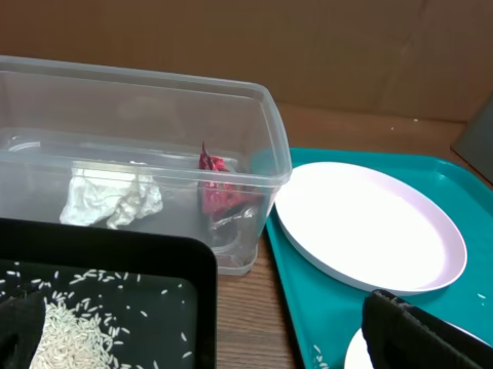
- quick one: wrist camera frame, up or down for the fingers to point at the teal serving tray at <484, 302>
- down
- The small plate at <365, 227>: left or right of the hand?
- right
- Where's the teal serving tray relative to the claw, left or right?
- right
